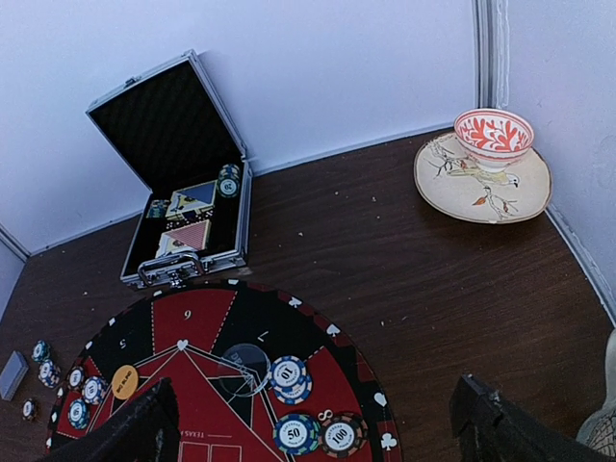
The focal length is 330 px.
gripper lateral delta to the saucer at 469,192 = 8.0 inches right.
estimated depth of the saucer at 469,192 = 15.6 inches.
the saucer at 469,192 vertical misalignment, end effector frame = 1.1 inches down.
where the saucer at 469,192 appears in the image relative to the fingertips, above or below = Above.
